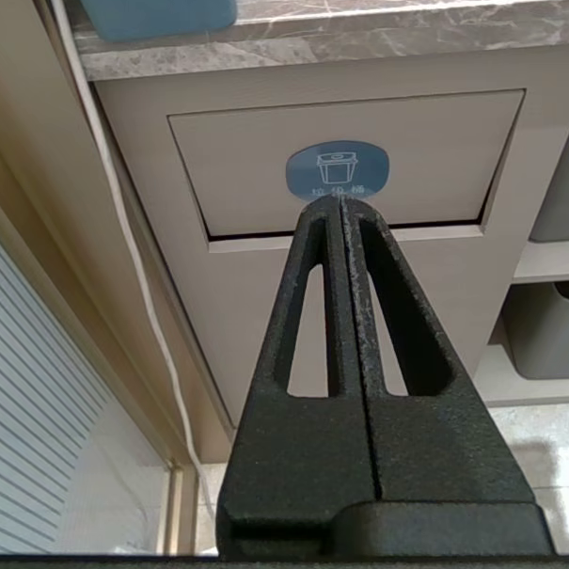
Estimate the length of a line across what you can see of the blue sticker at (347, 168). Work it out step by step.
True span ≈ 10.0 cm
Opposite edges: (286, 173), (389, 166)
Span in the image = √((389 - 286)² + (173 - 166)²) = 103 px
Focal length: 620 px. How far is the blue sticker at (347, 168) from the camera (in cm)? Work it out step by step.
Distance from the camera = focal length × true span / span in the image = 620 × 10.0 / 103 = 60.2 cm
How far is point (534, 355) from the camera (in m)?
1.04
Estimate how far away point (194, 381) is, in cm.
86.1
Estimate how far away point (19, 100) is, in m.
0.43
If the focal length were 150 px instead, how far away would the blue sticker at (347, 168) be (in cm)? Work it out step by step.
Distance from the camera = focal length × true span / span in the image = 150 × 10.0 / 103 = 14.6 cm
